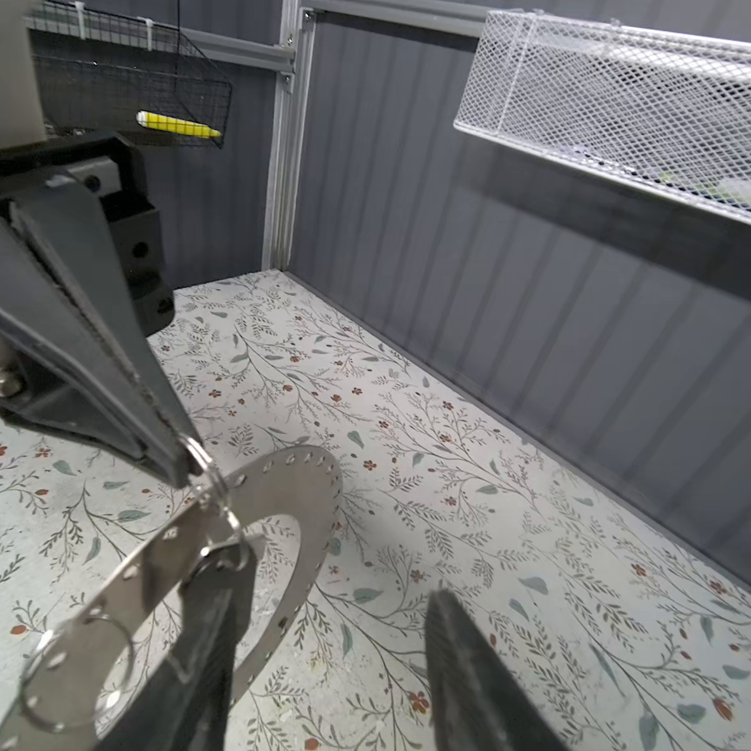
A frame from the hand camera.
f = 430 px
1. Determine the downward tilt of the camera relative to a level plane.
~34°
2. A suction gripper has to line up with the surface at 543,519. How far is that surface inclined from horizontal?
~0°
